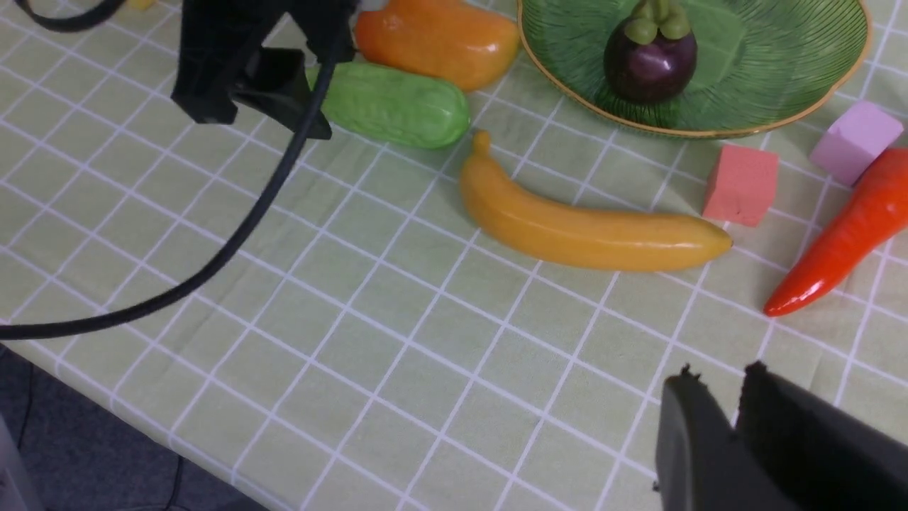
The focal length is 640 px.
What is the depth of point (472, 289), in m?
0.42
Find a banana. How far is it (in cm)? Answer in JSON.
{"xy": [565, 235], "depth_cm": 40.2}
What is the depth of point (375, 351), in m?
0.41
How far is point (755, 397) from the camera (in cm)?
10.0
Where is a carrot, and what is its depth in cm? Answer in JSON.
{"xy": [871, 218], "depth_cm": 39.7}
